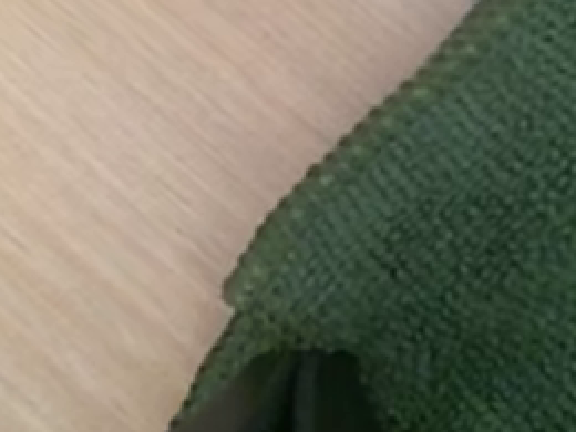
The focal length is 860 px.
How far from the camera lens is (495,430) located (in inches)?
4.45

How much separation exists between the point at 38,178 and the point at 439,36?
0.070 meters

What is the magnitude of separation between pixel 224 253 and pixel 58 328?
0.091 feet

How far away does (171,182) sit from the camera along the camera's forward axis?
0.465 feet

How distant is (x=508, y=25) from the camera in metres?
0.120

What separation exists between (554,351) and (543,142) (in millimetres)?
28

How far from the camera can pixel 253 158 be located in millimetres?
141

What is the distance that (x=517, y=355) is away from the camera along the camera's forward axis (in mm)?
114

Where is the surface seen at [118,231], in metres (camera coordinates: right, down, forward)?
(-0.026, 0.002, 0.141)

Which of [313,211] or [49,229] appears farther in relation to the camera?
[49,229]

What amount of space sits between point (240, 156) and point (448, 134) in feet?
0.125

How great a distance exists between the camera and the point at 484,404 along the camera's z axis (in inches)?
4.49

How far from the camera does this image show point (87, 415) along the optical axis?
5.36 inches

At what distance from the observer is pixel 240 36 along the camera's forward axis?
0.145 m

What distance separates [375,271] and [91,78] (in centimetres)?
6.1

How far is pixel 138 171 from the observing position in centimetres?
14.3

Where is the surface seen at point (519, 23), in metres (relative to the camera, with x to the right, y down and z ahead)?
(0.033, -0.028, 0.119)

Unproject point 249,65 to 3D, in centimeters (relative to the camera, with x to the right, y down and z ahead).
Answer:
(-0.6, -2.5, 14.4)

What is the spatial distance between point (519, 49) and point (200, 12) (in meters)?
0.056
